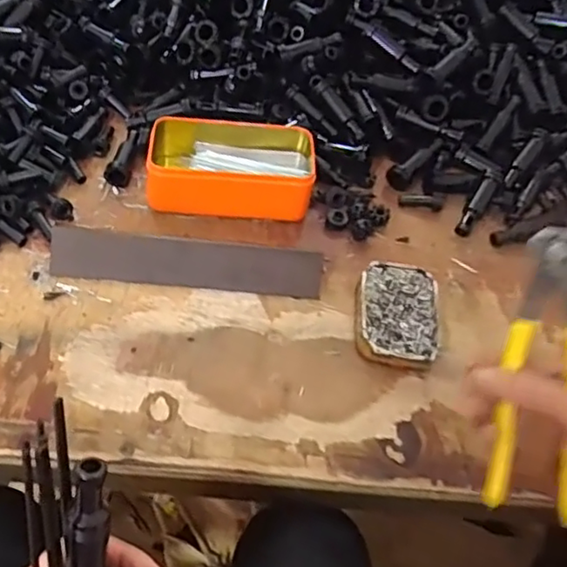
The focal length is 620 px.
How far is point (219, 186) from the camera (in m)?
0.54
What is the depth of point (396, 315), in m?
0.47
